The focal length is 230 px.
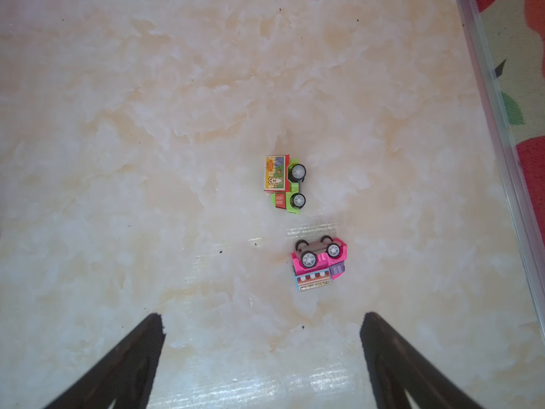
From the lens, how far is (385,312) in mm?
219

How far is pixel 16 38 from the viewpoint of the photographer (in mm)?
235

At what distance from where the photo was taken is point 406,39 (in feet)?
0.751

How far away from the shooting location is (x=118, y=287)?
0.223 metres

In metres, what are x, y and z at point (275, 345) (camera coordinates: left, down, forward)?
(-0.002, 0.123, 0.219)

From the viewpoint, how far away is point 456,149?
0.224 metres

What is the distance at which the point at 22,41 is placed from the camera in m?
0.235

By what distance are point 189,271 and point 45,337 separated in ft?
0.519

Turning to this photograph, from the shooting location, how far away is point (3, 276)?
0.738 ft

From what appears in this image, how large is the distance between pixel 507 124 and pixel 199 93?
13.73 inches

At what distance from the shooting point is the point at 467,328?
21.7 cm

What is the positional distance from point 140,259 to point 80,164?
11.4cm

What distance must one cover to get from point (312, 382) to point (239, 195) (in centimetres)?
17.5

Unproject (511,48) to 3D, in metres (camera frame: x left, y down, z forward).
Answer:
(-0.257, -0.158, 0.252)

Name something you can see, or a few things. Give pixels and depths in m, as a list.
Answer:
- tipped pink truck (319, 263): 0.195 m
- marbled floor (109, 141): 0.229 m
- tipped green truck (283, 184): 0.196 m
